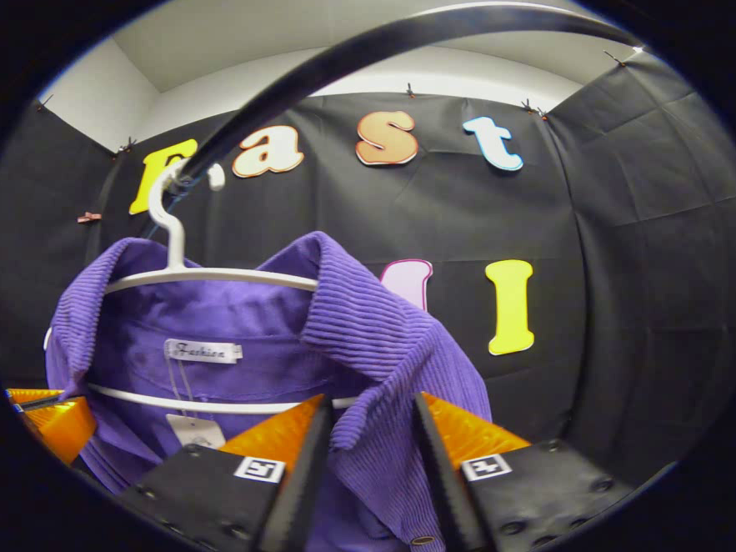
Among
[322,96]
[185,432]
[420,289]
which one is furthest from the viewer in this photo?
[322,96]

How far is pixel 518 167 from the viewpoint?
0.73 metres

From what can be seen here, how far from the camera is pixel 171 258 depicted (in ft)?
0.44

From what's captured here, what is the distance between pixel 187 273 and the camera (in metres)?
0.13

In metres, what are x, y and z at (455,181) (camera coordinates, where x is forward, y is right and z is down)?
(0.704, 0.255, -0.313)

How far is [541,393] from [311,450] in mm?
791

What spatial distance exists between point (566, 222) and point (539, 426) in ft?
2.48

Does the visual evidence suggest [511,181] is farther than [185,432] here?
Yes

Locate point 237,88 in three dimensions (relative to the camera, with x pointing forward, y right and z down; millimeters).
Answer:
(955, -708, -1140)

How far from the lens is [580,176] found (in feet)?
2.29

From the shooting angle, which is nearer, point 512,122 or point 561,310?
point 561,310

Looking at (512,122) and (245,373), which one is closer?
(245,373)

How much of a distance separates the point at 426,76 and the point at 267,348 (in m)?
1.42

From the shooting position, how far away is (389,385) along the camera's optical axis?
4.86 inches

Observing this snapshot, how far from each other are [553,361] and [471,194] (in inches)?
23.88

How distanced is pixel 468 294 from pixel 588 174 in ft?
2.44

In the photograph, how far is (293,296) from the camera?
0.537 ft

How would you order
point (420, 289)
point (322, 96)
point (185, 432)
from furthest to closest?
point (322, 96), point (420, 289), point (185, 432)

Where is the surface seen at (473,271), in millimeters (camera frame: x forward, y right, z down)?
(640, 267, -13)

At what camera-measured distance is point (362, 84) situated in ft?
2.80

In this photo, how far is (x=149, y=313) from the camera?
14.2 cm

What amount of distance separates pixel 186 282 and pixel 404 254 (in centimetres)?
53.5

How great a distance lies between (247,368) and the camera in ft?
0.49
